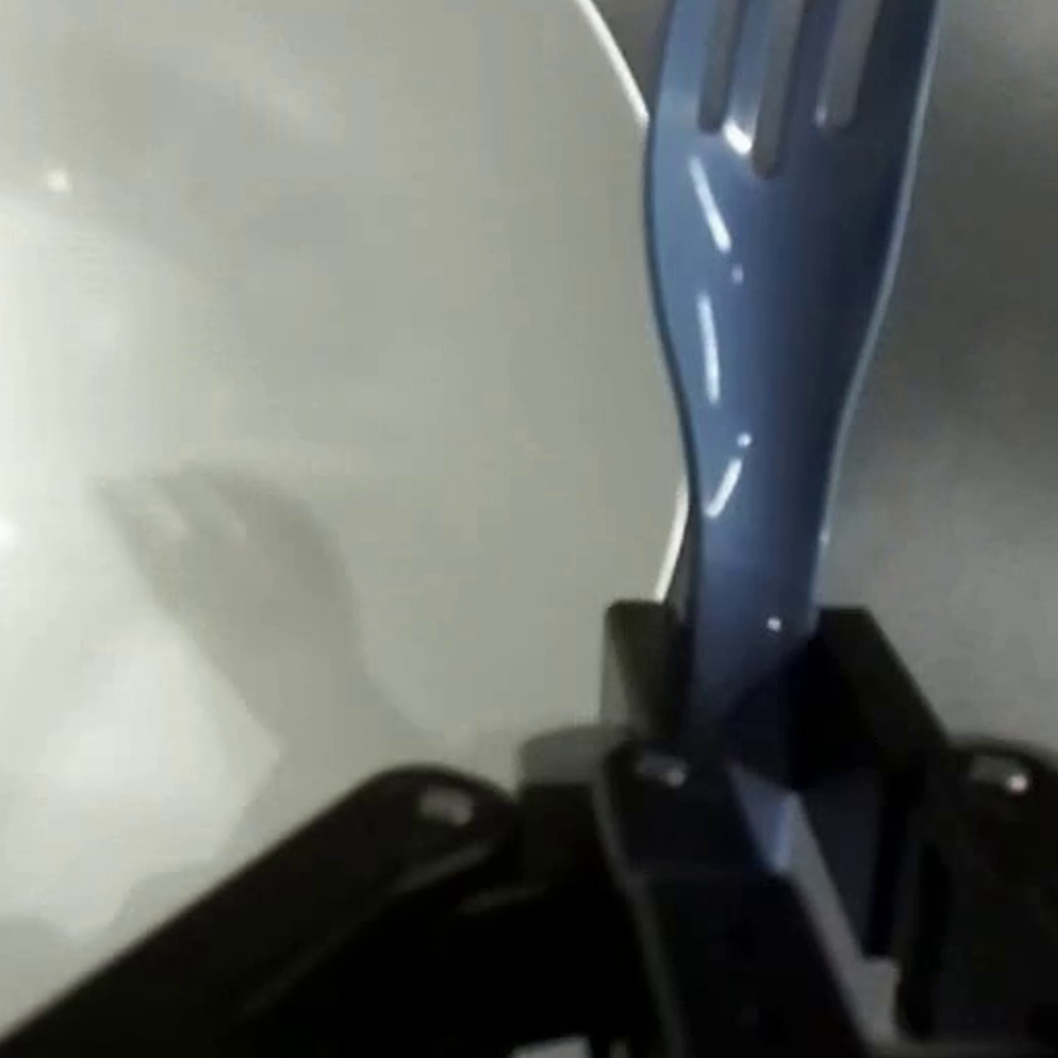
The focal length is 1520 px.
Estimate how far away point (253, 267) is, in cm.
25.0
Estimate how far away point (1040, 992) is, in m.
0.103
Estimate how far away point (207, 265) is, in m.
0.250
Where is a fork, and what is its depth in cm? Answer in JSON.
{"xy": [775, 172], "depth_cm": 15.2}
